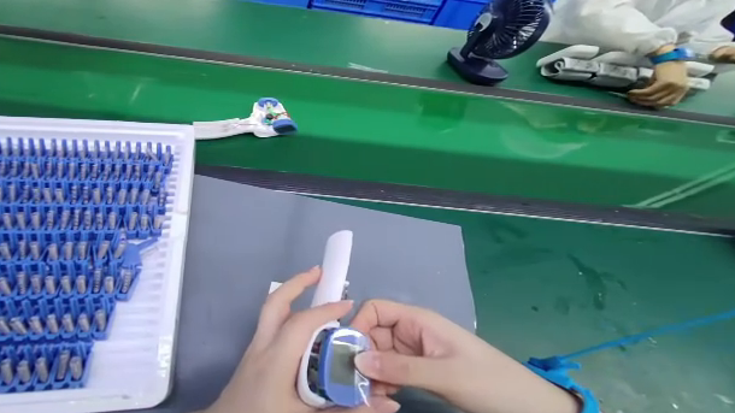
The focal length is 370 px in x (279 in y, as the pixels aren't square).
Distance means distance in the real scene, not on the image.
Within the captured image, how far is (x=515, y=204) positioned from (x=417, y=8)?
5.840 feet

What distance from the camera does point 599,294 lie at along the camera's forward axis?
0.508 m

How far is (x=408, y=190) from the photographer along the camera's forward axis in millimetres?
501

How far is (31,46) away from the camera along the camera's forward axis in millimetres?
566

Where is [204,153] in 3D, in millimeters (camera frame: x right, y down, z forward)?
(-213, -90, 449)

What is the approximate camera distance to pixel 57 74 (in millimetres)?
632

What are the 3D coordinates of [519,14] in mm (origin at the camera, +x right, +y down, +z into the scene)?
(253, -439, 660)

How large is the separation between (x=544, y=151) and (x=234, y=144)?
4.074 feet

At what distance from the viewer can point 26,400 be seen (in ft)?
0.700

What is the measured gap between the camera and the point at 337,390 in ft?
0.752

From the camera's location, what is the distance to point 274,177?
1.466ft

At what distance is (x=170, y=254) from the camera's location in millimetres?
300

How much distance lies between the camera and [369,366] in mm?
237

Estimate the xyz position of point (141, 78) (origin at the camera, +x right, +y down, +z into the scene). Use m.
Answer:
(-0.508, -0.383, 0.711)
